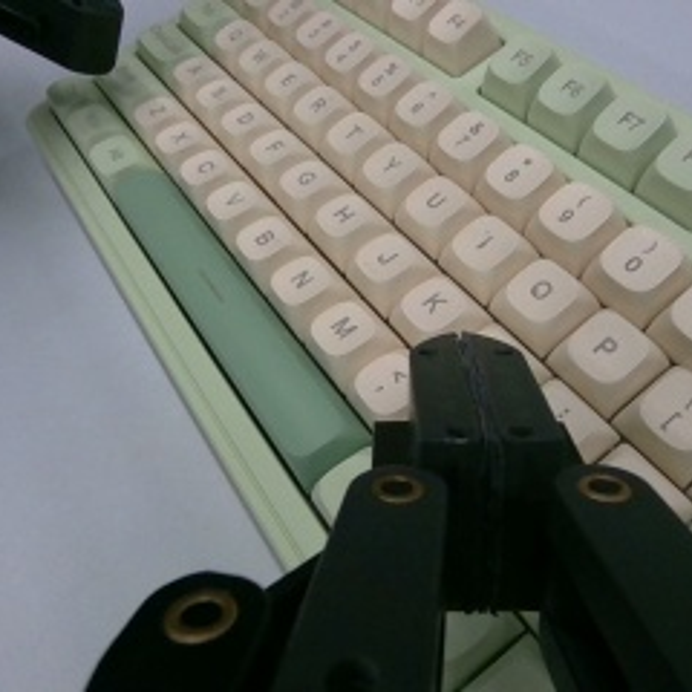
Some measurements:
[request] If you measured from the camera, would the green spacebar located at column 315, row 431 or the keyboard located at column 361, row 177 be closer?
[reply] green spacebar
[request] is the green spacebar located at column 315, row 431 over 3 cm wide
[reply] nope
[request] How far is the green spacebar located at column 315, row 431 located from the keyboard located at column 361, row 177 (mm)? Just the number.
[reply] 73
